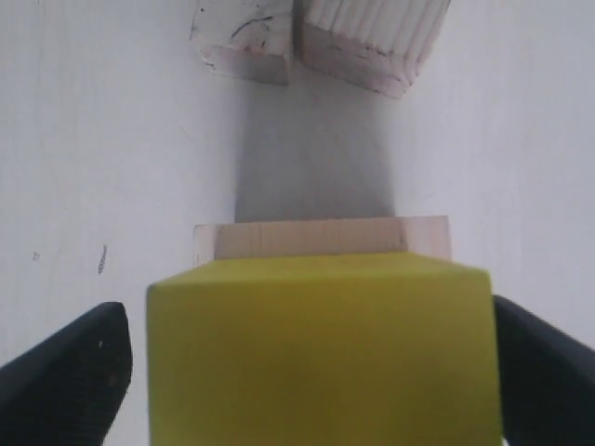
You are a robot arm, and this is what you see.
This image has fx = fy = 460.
I want to know how far the point at column 334, row 173 is from the camera. (in centimeters) Number only. 22.2
Tell me the distance from the camera to the point at column 165, row 315. (in centimeters) Number only. 7.8
i need the depth for the point at column 527, row 36
(in centimeters) Number only. 22.2
Could you estimate how far the point at column 232, row 190 is from the camera? (in centimeters) Number only. 22.3
